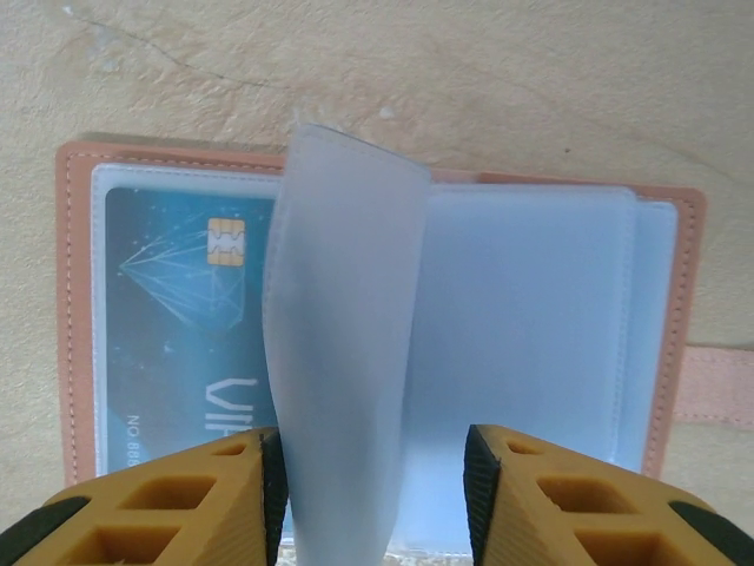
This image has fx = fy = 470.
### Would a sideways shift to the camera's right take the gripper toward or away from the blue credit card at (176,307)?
Away from.

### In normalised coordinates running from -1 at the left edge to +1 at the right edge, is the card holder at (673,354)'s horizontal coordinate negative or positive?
Positive.

